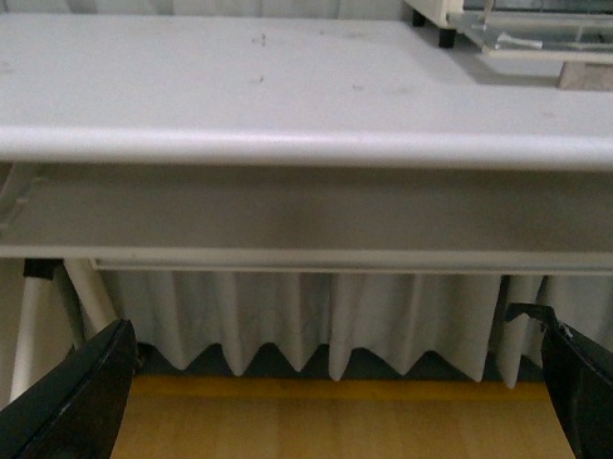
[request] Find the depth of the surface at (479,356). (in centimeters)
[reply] 92.9 cm
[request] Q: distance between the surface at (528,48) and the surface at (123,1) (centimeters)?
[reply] 53.9 cm
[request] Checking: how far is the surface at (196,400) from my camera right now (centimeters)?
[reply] 91.5 cm
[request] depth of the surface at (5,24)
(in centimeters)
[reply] 64.8 cm
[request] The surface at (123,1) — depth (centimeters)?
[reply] 68.9 cm
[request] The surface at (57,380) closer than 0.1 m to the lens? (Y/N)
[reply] Y
